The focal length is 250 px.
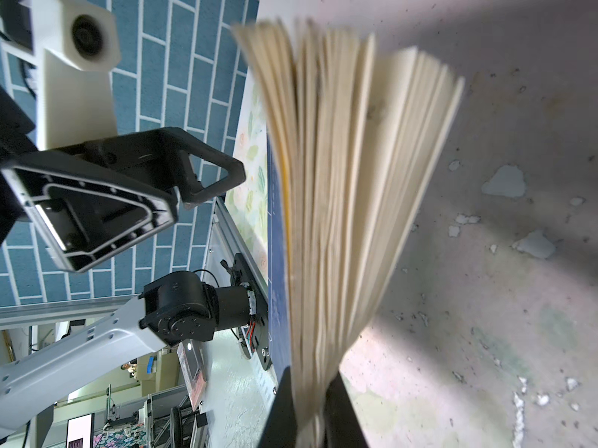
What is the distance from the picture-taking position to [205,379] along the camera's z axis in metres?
0.66

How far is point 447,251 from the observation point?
0.547ft

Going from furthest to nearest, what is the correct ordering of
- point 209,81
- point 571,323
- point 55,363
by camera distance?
point 209,81, point 55,363, point 571,323

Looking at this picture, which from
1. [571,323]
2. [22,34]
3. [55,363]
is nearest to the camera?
[571,323]

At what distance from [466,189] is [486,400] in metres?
0.12

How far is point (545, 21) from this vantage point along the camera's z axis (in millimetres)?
132

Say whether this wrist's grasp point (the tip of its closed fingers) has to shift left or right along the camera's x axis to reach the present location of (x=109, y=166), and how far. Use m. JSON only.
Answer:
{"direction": "left", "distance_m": 0.122}

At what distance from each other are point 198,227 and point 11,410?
42.7 cm

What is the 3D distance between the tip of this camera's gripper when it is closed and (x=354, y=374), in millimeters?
168

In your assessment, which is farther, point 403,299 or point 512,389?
point 403,299

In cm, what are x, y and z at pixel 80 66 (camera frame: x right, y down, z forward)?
(-11.9, -8.0, 14.5)

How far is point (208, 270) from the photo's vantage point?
2.228 feet

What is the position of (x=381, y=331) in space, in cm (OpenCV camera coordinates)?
(7.0, 8.6, 20.9)

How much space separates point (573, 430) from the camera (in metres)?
0.11

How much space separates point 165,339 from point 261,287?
0.480ft

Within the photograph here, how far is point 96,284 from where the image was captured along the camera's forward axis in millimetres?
608

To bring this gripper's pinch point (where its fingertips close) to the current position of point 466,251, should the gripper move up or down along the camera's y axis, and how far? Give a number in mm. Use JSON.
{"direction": "up", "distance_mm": 38}

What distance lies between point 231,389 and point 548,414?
519mm

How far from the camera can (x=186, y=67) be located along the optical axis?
0.50 m

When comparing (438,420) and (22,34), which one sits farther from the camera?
(438,420)

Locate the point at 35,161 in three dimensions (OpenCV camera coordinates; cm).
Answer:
(-11.8, -2.6, 11.9)

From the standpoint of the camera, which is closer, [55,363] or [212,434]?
[55,363]

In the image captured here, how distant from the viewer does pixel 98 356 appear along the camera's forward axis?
291 millimetres

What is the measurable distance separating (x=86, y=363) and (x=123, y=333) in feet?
0.15

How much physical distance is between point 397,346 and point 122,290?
2.255ft

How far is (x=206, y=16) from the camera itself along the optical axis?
477 millimetres

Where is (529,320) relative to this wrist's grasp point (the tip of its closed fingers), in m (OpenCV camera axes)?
(0.122, -0.006, 0.037)
